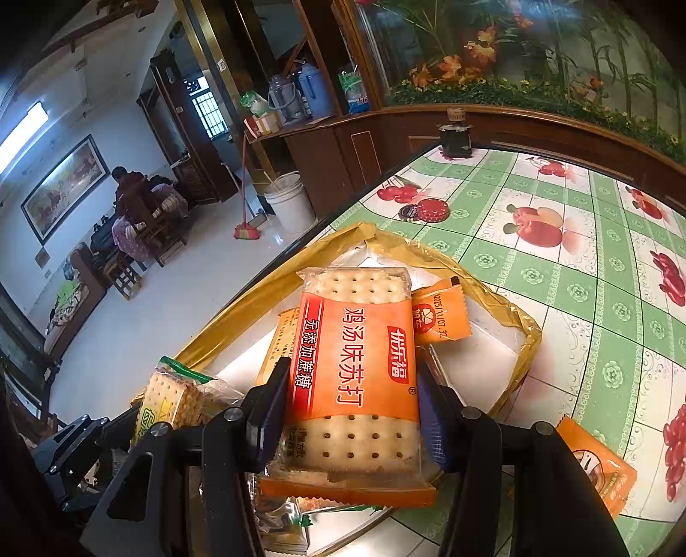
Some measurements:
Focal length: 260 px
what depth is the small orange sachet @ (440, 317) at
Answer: 13.2 centimeters.
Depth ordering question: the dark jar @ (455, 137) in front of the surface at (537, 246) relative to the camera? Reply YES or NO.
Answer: NO.
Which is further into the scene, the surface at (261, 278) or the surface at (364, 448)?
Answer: The surface at (261, 278).
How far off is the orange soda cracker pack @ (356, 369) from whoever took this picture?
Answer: 10.6 centimeters.
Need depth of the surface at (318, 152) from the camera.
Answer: 131.9 centimeters.
